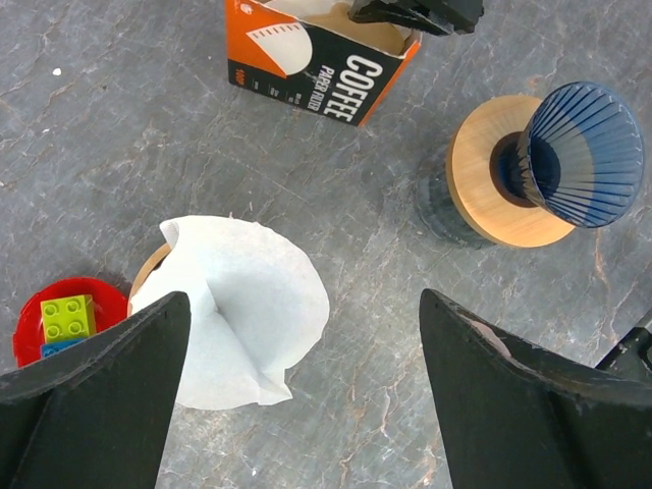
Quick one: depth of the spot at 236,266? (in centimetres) 26.3cm
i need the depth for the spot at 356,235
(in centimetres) 42.3cm
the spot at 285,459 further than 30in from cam no
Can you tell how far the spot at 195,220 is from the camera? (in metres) 0.221m
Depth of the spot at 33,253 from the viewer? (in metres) 0.367m
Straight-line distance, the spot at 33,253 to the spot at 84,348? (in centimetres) 33.9cm
